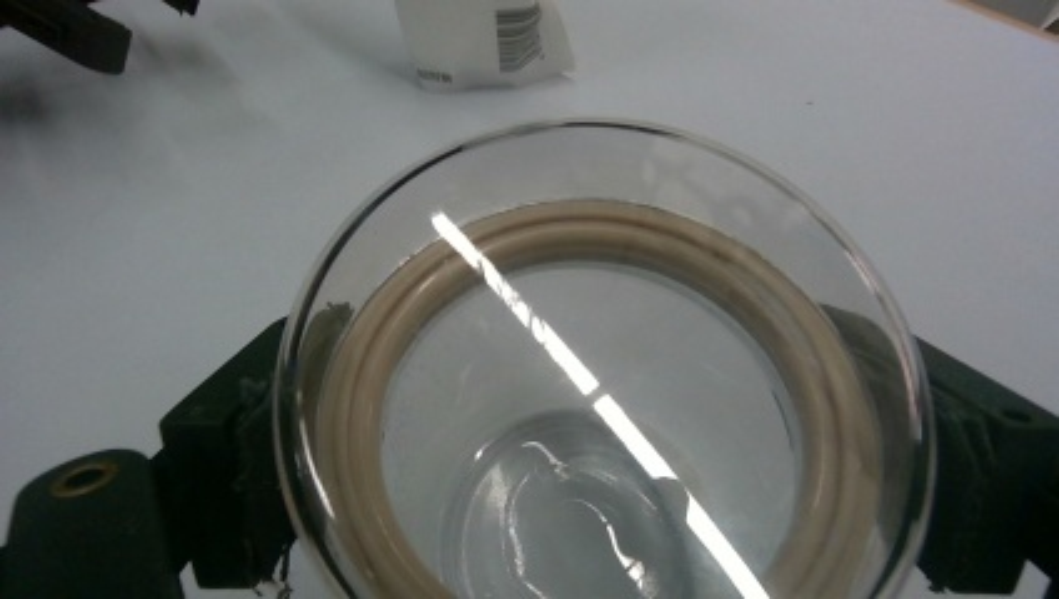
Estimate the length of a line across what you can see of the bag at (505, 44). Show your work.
Real span ≈ 7.7 cm
Opposite edges: (408, 44), (568, 44)
Apparent span = 568 - 408 = 160 px
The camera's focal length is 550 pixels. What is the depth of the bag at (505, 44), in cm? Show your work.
Distance from the camera = focal length × real span / apparent span = 550 × 7.7 / 160 = 26.5 cm
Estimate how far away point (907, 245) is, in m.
0.206
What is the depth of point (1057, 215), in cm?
21.0
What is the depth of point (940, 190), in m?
0.221
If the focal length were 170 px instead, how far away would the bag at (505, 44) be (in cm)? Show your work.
Distance from the camera = focal length × real span / apparent span = 170 × 7.7 / 160 = 8.2 cm
